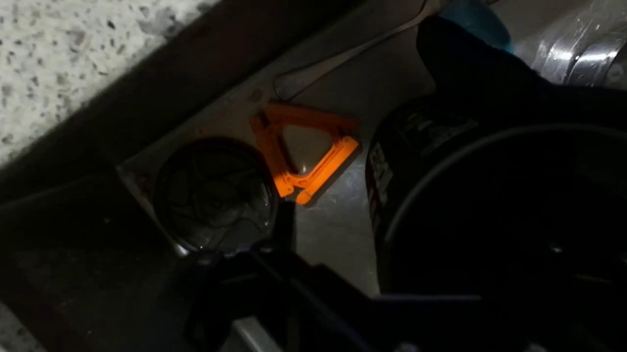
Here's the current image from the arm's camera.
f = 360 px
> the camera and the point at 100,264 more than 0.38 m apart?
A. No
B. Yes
A
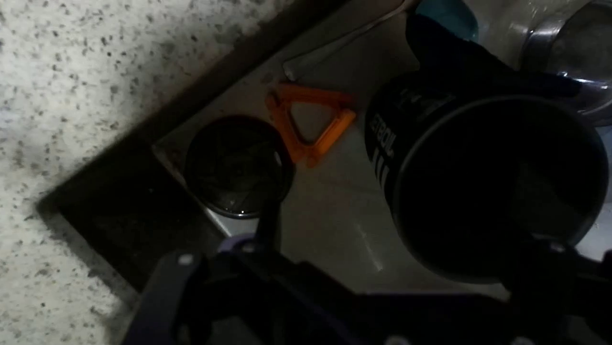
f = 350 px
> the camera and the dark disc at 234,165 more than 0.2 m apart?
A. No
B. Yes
B
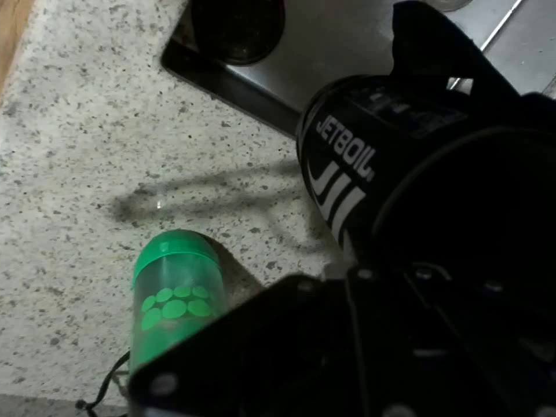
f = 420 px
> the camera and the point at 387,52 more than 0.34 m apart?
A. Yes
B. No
A
